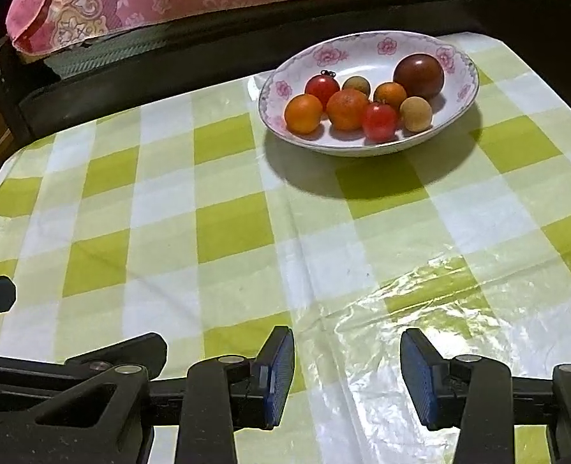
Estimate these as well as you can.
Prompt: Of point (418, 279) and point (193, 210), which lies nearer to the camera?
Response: point (418, 279)

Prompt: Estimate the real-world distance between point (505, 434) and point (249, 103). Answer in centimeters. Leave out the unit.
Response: 41.8

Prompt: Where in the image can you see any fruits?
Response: (358, 99)

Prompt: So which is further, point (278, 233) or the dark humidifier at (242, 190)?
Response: No dark humidifier in view.

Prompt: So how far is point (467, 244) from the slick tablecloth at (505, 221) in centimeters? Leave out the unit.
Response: 3.3

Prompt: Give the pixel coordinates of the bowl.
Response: (281, 122)

